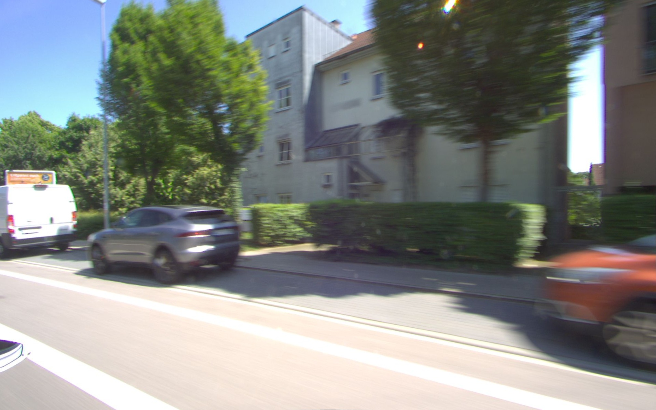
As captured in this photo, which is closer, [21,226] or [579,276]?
[579,276]

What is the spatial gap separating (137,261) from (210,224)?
2.06 meters

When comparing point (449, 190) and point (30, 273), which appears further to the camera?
point (449, 190)

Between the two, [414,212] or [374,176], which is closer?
[414,212]

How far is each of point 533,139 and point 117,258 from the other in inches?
536

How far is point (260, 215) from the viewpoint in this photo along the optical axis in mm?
11685

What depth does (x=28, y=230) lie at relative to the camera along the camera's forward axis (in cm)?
1164

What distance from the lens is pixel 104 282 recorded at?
7225 millimetres

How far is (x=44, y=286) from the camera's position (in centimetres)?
691

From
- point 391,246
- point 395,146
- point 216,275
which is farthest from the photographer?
point 395,146

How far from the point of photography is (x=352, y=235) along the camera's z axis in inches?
353

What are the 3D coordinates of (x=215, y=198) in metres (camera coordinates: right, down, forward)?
(-10.87, -1.17, 32.16)

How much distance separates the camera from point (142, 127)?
47.7ft

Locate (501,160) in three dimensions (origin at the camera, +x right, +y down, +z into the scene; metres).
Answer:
(6.59, -1.85, 12.82)

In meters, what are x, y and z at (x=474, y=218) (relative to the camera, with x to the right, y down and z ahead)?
(3.26, 0.16, 7.48)

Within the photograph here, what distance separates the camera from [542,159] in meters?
12.0

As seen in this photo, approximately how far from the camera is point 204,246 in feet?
23.3

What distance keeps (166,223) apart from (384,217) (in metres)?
5.06

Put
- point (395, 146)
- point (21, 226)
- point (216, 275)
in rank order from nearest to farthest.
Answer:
point (216, 275) → point (21, 226) → point (395, 146)

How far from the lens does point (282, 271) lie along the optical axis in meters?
8.08

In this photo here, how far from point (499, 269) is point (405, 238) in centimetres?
213

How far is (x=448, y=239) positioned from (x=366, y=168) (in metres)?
9.23

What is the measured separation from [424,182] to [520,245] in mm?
7814
